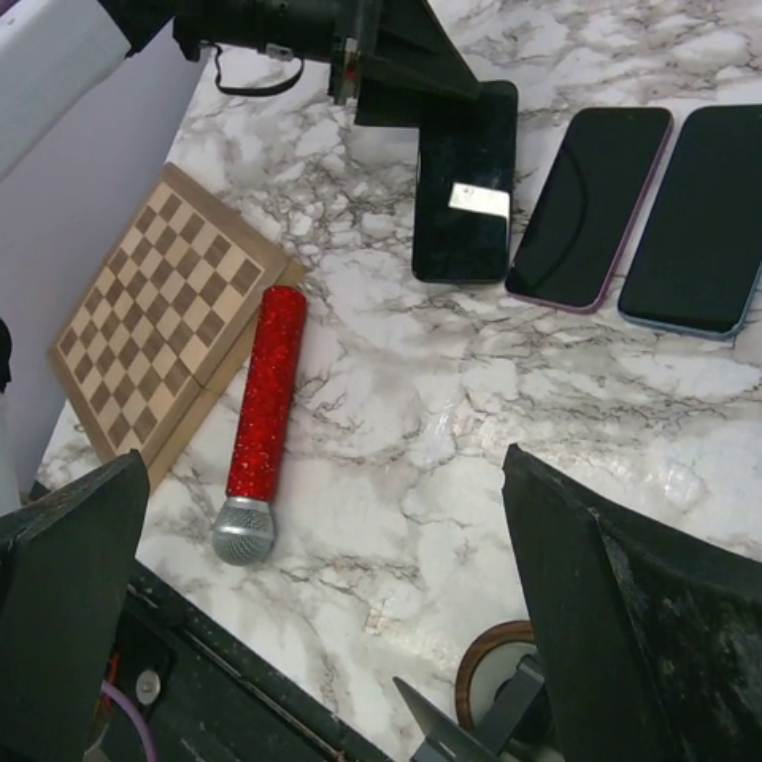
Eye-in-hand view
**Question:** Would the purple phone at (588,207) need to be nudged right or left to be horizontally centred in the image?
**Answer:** Left.

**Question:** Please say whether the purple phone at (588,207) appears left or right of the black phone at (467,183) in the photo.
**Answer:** Right.

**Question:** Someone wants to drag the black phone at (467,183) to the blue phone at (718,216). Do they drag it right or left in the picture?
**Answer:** Right.

